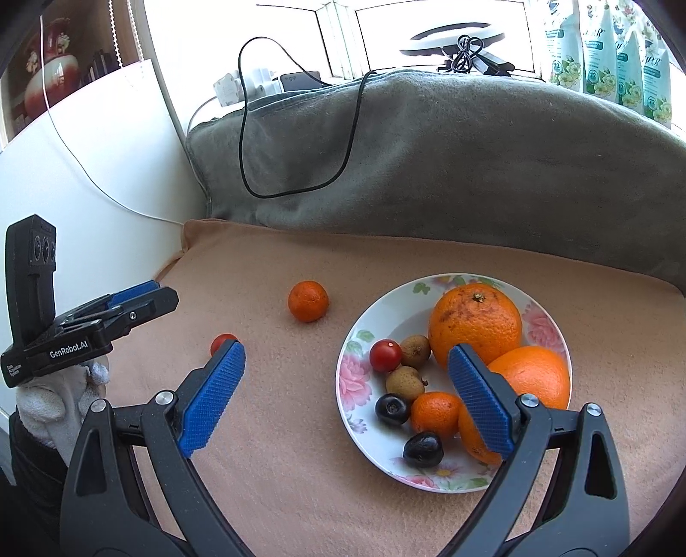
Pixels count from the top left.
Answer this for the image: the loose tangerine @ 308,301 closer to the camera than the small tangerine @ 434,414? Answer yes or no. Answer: No
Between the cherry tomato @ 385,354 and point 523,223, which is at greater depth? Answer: point 523,223
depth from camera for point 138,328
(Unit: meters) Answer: 0.307
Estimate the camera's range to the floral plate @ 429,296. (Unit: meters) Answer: 0.224
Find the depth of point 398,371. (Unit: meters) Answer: 0.175
